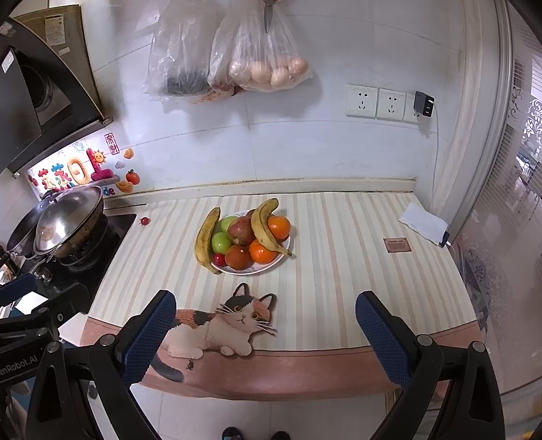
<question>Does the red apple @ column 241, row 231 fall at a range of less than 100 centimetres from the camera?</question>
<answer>yes</answer>
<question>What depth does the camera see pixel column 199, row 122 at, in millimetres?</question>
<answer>555 millimetres from the camera.</answer>
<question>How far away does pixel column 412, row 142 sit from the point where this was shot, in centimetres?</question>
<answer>It's 56.1 centimetres away.</answer>
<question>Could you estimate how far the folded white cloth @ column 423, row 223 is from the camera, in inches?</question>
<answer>Around 21.0 inches.</answer>
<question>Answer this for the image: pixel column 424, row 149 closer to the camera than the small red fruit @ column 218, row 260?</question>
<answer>no</answer>
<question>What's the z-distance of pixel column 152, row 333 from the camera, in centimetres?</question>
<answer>The camera is 8.1 centimetres from pixel column 152, row 333.</answer>
